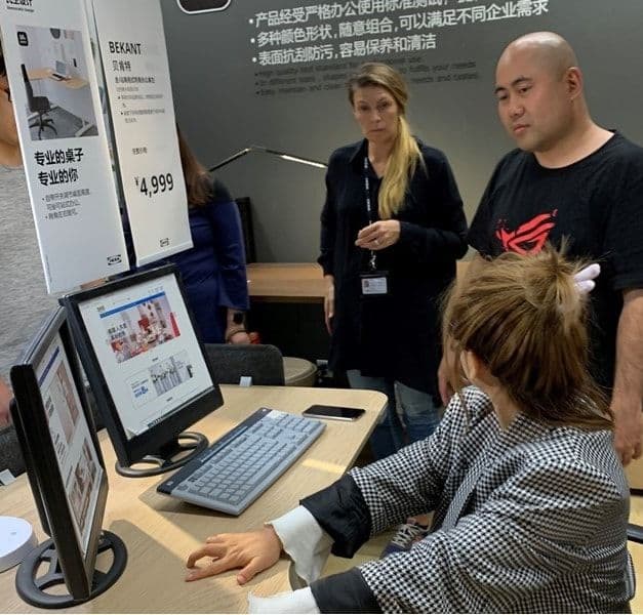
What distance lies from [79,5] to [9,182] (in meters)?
0.48

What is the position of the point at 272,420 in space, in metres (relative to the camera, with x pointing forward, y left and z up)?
(1.56, 0.12, -0.27)

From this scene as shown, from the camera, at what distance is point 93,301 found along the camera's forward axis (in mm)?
1239

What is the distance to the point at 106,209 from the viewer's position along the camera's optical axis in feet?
5.60

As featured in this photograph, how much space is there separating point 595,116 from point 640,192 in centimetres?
185

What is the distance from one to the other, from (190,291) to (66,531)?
1.51 m

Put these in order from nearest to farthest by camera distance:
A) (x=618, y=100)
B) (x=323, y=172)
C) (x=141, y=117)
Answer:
(x=141, y=117) → (x=618, y=100) → (x=323, y=172)

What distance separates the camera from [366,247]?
2.18 meters

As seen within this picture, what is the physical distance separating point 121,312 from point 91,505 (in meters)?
0.41

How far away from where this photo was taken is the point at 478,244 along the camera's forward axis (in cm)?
193

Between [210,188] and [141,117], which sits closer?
[141,117]

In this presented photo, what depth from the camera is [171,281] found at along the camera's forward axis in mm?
1450

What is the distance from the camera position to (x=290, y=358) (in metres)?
3.43

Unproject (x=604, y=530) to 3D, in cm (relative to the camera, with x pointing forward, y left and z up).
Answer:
(95, -41, -33)

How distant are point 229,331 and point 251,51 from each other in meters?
1.96

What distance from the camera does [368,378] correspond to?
2.38 m

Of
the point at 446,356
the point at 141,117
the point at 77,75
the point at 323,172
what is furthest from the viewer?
the point at 323,172

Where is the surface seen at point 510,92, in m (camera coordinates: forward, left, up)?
(1.75, -0.51, 0.58)

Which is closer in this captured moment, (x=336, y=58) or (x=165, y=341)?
(x=165, y=341)

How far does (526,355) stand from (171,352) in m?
0.76

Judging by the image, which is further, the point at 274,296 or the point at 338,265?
the point at 274,296

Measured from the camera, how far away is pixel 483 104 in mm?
3307

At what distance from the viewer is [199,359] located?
1.49 metres
